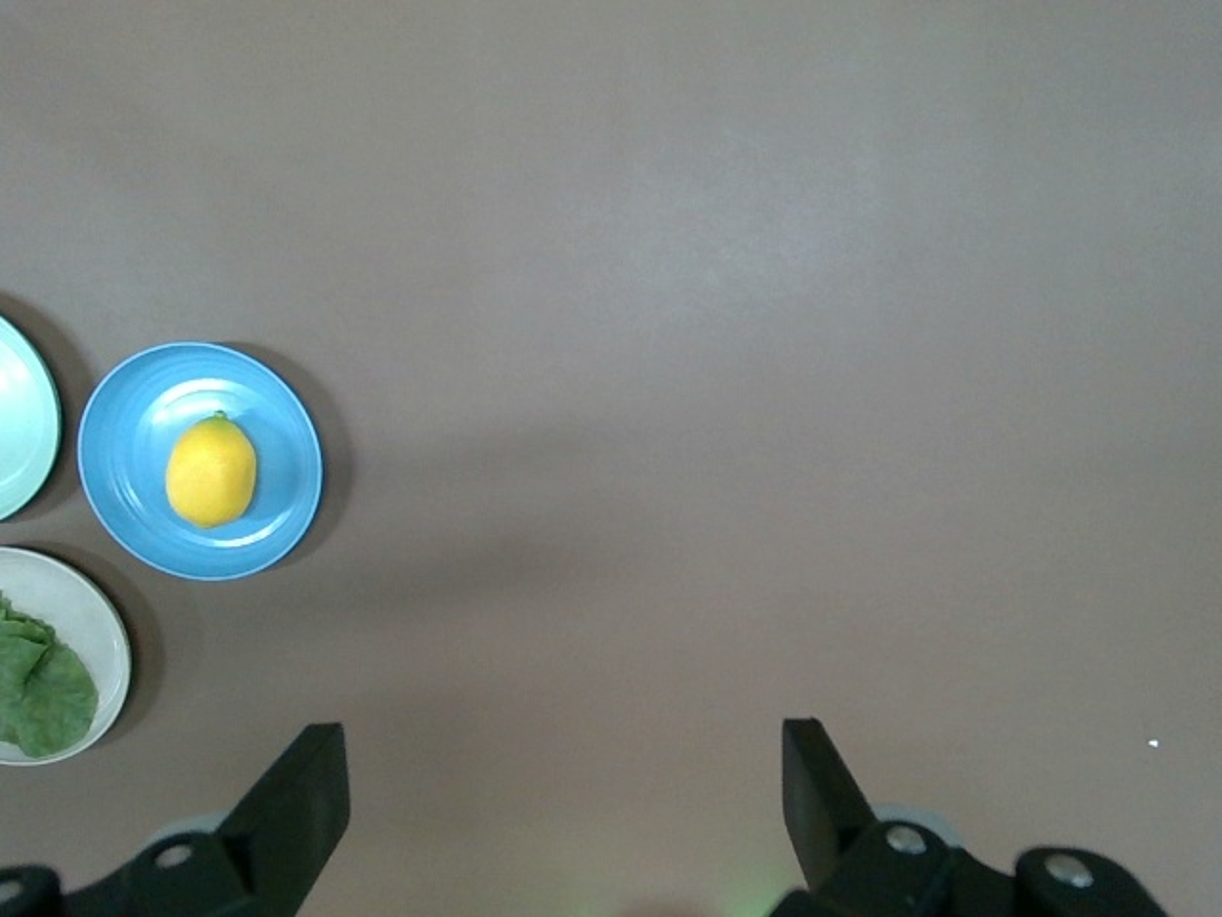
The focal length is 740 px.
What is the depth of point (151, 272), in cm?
59.4
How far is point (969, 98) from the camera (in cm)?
57.2
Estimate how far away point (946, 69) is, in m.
0.569
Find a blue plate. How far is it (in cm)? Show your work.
Location: (273, 539)
Edge pixels: (79, 461), (323, 461)
Size in pixels = 323 - 79 = 244 px
Real size ≈ 19.5 cm
Distance from the camera = focal length × real size / size in pixels = 740 × 19.5 / 244 = 59.1 cm
